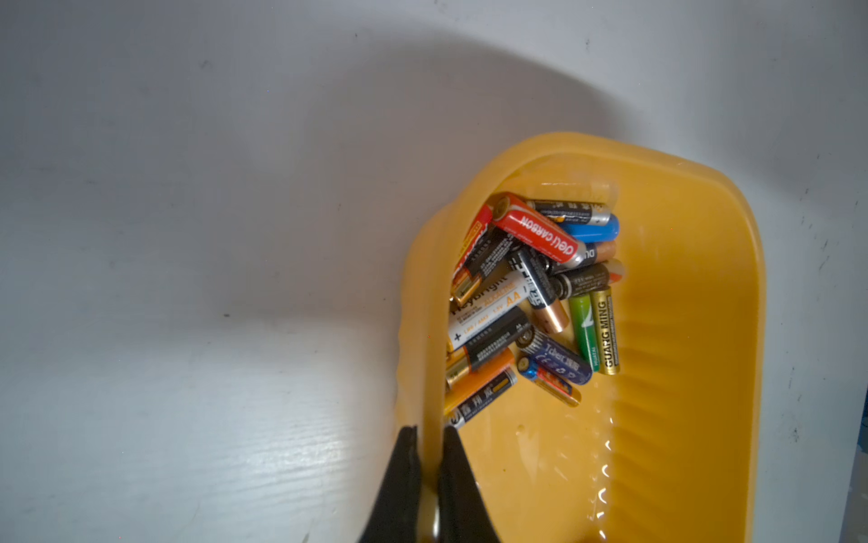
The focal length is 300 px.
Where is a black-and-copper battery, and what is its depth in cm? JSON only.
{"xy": [522, 257], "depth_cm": 14.5}
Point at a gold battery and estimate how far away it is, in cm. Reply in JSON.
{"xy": [601, 297], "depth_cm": 16.5}
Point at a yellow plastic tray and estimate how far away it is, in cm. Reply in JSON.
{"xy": [634, 466], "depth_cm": 17.8}
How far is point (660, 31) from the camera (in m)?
0.19
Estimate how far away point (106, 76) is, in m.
0.10
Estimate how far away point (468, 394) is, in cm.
13.9
